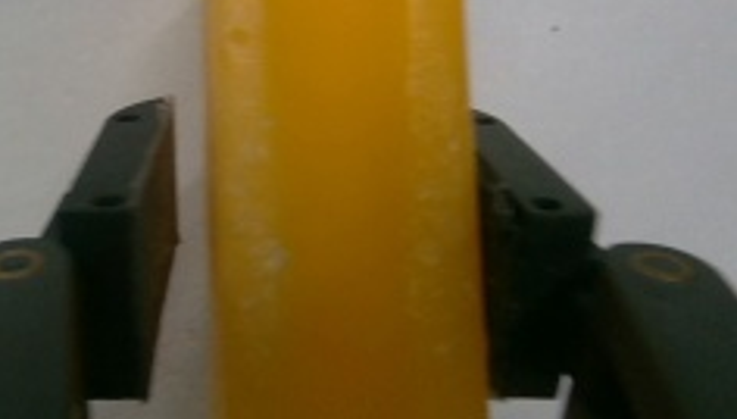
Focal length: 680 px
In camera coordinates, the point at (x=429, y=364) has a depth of 2.9 inches.
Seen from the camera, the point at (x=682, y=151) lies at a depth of 6.3 inches.
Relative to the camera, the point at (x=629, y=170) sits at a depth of 6.2 inches.
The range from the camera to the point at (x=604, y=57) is 6.2 inches.
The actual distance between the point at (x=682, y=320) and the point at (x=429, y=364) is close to 1.0 inches.
